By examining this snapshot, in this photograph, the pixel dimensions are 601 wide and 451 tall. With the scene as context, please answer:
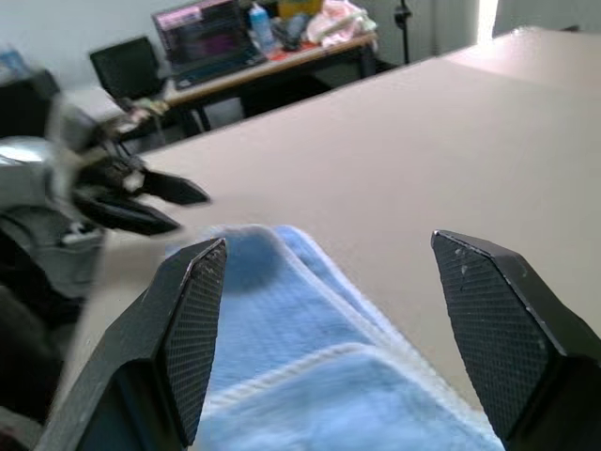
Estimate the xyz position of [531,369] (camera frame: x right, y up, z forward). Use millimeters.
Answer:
(40, -25, 63)

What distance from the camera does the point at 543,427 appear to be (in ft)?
0.204

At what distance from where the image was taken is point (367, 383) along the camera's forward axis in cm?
19.4

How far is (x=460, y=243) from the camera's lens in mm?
89

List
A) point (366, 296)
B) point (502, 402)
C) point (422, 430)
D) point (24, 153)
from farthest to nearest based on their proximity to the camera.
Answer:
point (24, 153) > point (366, 296) > point (422, 430) > point (502, 402)

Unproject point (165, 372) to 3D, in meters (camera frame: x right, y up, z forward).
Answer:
(-0.021, -0.024, 0.060)

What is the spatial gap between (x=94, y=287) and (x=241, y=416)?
234mm

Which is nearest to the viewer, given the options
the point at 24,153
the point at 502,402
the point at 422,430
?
the point at 502,402

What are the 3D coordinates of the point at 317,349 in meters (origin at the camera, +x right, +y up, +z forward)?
(0.013, -0.073, 0.217)

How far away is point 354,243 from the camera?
0.303 m

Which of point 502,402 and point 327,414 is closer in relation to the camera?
point 502,402

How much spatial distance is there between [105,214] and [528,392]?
0.321 meters

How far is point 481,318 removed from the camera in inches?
3.08

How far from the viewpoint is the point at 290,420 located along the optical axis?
190 mm

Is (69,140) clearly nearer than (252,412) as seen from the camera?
No

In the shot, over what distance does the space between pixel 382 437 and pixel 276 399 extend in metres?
0.058

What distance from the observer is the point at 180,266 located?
3.00 inches

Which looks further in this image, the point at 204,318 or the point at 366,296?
the point at 366,296

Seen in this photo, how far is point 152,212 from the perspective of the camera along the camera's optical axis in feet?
1.001

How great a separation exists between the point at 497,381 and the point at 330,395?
0.137m

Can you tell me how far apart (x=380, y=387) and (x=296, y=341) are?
0.190 feet

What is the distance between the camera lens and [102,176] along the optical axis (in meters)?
0.315

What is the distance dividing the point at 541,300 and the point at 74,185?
13.47 inches
